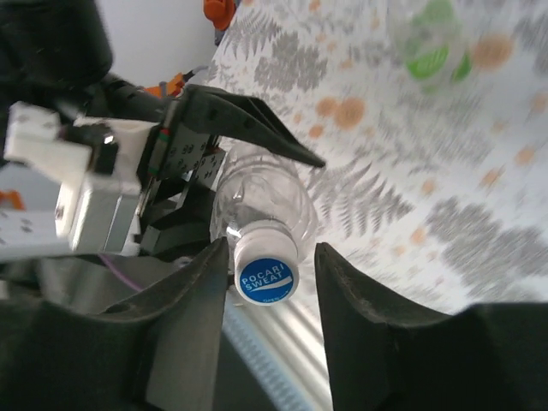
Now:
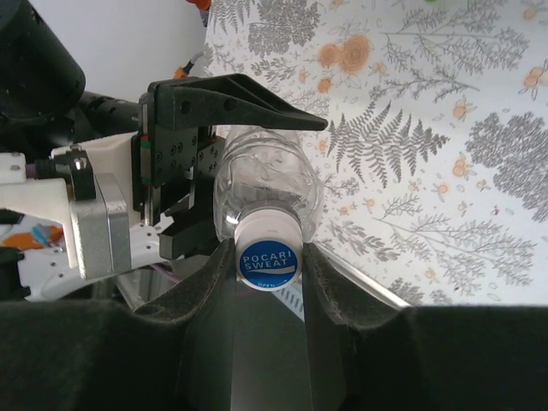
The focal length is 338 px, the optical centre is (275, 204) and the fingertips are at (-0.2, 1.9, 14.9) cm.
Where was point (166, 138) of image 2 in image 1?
[186, 137]
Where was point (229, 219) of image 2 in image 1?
[230, 230]
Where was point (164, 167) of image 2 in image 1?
[173, 163]
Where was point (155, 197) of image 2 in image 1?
[153, 189]
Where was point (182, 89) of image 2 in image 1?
[215, 98]
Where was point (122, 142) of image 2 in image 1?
[143, 129]
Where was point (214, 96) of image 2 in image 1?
[238, 112]
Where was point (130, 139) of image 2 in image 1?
[150, 129]
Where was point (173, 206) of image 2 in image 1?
[162, 202]
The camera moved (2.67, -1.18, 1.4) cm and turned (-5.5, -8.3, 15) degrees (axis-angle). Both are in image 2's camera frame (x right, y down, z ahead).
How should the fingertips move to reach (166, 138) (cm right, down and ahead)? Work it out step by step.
In image 1: (186, 137)
Lens distortion: small
Without the rotation = (186, 137) rotated by (5.5, 8.3, -15) degrees = (217, 124)
Parallax in x = 217 - 166 = 51 px
Pixels from centre = 217 - 275 = -58 px
Depth = (focal length * move right - pixels from centre * move ahead) / parallax = (338 * 2.67 - (-58) * 1.4) / 51 = (902.46 - (-81.2)) / 51 = 983.66 / 51 = 19.3 cm
Right of the camera = (x - centre x) * depth / focal length = (166 - 275) * 19.3 / 338 = -6.2 cm
Down from the camera = (y - centre y) * depth / focal length = (138 - 204) * 19.3 / 338 = -3.8 cm
From the fingertips = (right, down, depth) - fingertips = (-6.2, -3.8, 19.3) - (-0.2, 1.9, 14.9) = (-6.0, -5.7, 4.4) cm
Would the fingertips close on that exact spot? no
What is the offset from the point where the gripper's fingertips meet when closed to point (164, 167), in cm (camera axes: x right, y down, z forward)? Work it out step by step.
In image 1: (173, 163)
Lens distortion: small
Without the rotation = (173, 163) rotated by (5.5, 8.3, -15) degrees = (212, 153)
Parallax in x = 212 - 164 = 48 px
Pixels from centre = 212 - 275 = -63 px
Depth = (focal length * move right - pixels from centre * move ahead) / parallax = (338 * 2.67 - (-63) * 1.4) / 48 = (902.46 - (-88.2)) / 48 = 990.66 / 48 = 20.6 cm
Right of the camera = (x - centre x) * depth / focal length = (164 - 275) * 20.6 / 338 = -6.8 cm
Down from the camera = (y - centre y) * depth / focal length = (167 - 204) * 20.6 / 338 = -2.3 cm
From the fingertips = (right, down, depth) - fingertips = (-6.8, -2.3, 20.6) - (-0.2, 1.9, 14.9) = (-6.6, -4.2, 5.7) cm
Would the fingertips close on that exact spot? no
